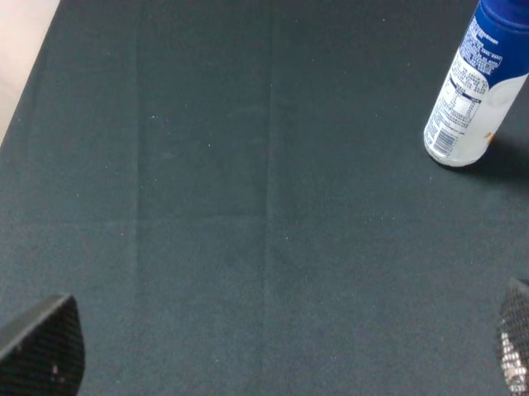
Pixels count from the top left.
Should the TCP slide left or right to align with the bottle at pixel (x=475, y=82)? Right.
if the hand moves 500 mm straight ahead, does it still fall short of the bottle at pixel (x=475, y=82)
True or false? False.
